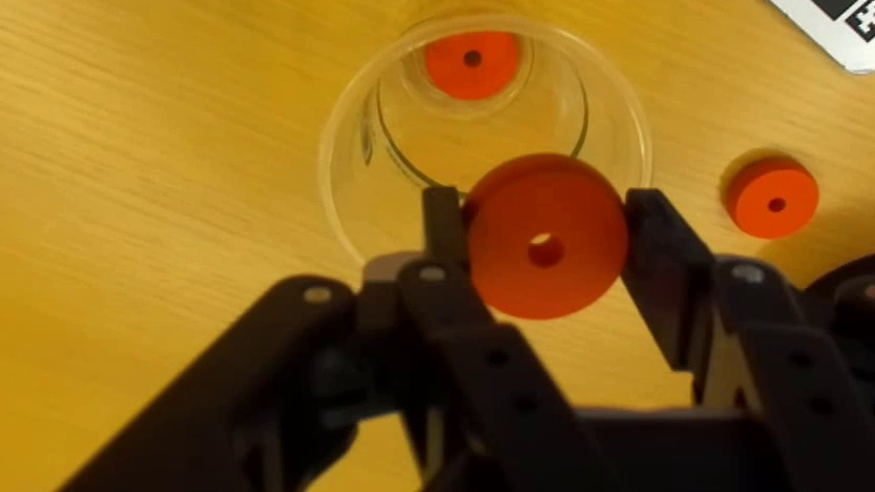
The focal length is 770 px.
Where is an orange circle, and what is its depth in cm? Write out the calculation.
Location: (470, 58)
Edge pixels: (425, 66), (518, 66)
Apparent span = 518 - 425 = 93 px
True span ≈ 3.6 cm
Depth = focal length · true span / apparent span = 770 · 3.6 / 93 = 29.8 cm
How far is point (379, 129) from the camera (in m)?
0.330
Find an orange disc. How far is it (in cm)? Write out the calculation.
Location: (544, 216)
Edge pixels: (537, 154), (557, 316)
Apparent span = √((557 - 537)² + (316 - 154)²) = 163 px
True span ≈ 3.6 cm
Depth = focal length · true span / apparent span = 770 · 3.6 / 163 = 17.0 cm
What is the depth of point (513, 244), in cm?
16.1
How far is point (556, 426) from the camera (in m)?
0.084
